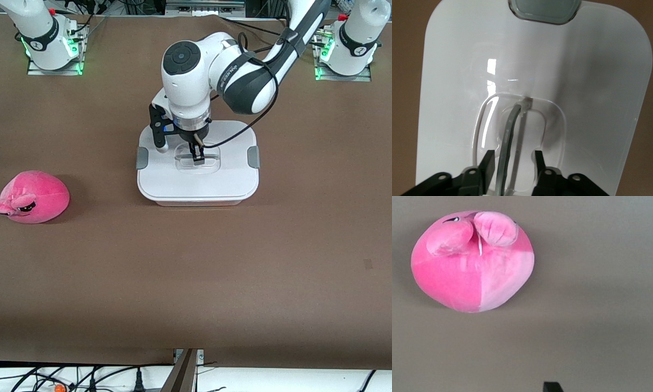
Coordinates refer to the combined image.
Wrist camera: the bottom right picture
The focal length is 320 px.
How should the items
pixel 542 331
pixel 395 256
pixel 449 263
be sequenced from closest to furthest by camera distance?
pixel 449 263 → pixel 395 256 → pixel 542 331

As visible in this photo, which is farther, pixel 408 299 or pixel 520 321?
pixel 520 321

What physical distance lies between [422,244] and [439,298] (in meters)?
0.084

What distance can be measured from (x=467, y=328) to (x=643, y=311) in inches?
12.75

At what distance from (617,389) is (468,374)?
11.46 inches

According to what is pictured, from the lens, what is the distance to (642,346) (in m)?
0.634

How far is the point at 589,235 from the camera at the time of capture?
1.843 ft

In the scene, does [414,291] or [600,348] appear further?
[600,348]

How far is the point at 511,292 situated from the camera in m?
0.464

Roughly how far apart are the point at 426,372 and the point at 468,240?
329 millimetres

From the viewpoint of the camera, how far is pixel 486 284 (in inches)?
16.15

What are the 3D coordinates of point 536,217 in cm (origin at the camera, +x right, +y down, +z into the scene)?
(2.2, -13.0, 53.9)

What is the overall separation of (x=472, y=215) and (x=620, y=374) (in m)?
0.433

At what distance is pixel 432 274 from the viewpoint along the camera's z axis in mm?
419

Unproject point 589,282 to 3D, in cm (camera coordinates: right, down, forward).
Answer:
(11.7, -2.1, 58.4)

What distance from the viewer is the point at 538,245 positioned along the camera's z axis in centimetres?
55.2

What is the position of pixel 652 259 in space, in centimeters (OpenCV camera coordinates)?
(22.6, -6.1, 59.1)

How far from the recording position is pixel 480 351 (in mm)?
588

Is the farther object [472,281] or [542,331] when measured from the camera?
[542,331]

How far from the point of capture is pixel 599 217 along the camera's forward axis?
55.6 centimetres

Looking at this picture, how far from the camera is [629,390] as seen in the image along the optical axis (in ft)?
2.150

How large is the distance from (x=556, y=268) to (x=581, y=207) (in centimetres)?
11.0

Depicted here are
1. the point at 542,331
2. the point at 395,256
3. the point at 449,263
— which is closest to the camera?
the point at 449,263
